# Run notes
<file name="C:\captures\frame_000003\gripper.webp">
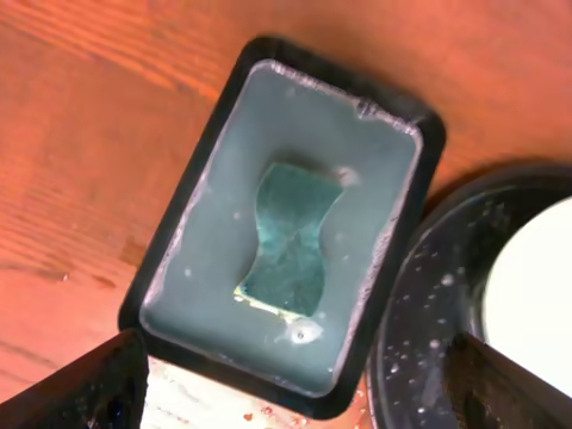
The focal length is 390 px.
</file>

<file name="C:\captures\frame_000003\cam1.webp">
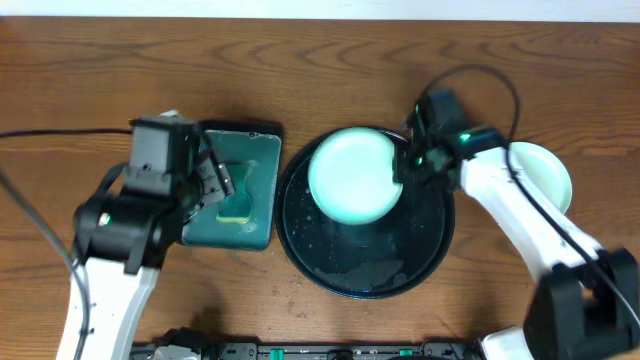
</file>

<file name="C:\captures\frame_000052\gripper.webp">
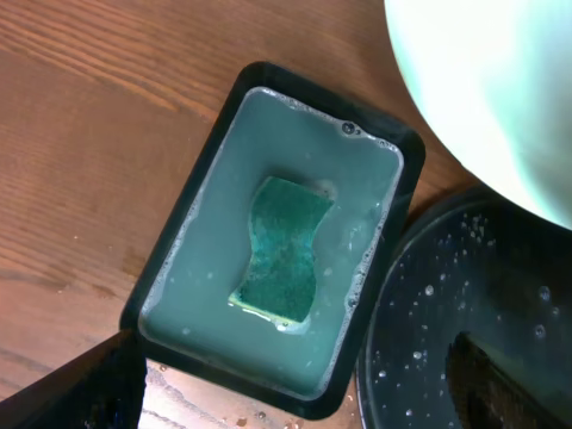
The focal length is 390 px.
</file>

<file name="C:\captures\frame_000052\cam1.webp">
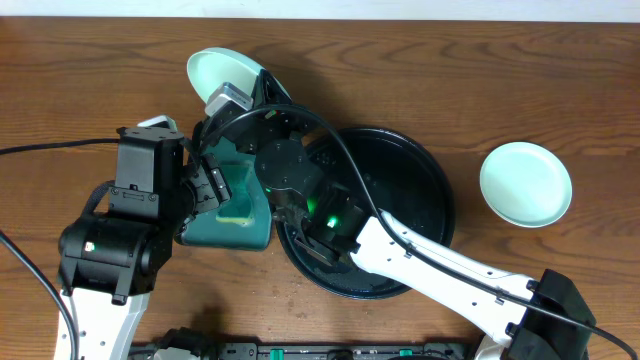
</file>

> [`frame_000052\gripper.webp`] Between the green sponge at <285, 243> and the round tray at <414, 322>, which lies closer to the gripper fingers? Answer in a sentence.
Among the green sponge at <285, 243> and the round tray at <414, 322>, the end effector's fingertips are closer to the green sponge.
